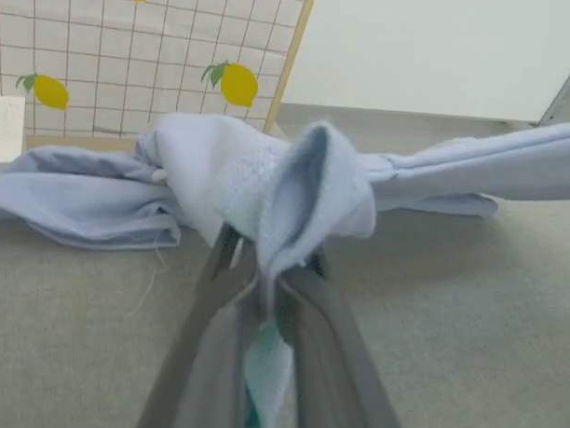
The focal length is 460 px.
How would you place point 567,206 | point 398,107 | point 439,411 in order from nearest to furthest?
point 439,411
point 567,206
point 398,107

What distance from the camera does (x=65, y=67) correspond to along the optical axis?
28.02 inches

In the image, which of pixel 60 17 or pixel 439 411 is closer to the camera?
pixel 439 411

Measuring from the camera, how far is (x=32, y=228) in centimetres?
25.1

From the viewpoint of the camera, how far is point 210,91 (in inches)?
33.39

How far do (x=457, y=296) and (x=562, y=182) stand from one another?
103 mm

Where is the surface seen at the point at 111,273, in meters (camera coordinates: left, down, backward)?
(0.095, 0.032, -0.244)

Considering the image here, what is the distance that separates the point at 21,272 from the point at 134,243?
0.062m

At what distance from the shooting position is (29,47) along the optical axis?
667 millimetres

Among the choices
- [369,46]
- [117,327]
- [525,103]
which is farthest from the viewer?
[525,103]

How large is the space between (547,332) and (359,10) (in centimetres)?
92.5

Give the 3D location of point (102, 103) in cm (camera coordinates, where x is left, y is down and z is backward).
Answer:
(32.7, -20.0, -78.1)

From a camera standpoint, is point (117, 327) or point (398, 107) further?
point (398, 107)

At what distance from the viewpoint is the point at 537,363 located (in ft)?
0.963

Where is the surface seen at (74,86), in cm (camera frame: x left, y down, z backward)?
(36.3, -22.0, -74.0)

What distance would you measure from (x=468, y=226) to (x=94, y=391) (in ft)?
1.056

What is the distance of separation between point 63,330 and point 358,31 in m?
1.057

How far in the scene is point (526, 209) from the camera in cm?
46.6

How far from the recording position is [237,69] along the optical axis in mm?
839

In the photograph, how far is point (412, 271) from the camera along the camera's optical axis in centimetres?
32.4

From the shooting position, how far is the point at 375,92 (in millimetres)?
1259

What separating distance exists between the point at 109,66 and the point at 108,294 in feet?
2.037
